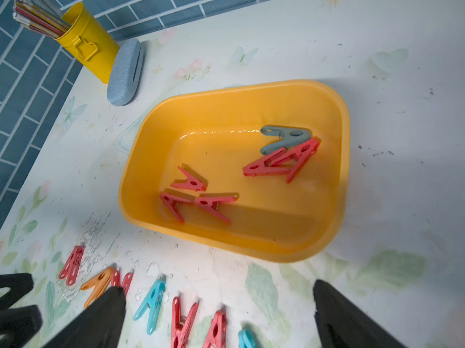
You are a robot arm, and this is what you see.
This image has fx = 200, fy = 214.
the red clothespin at 70,271 left or right of hand:
Left.
the orange clothespin at 99,280 left-right offset relative to the gripper:
Left by 16.8 centimetres.
Camera frame vertical offset sign from the tool axis for the dark teal clothespin at 151,302:
Down.
hand lateral shift for the dark teal clothespin at 151,302:
Left by 7.8 centimetres.
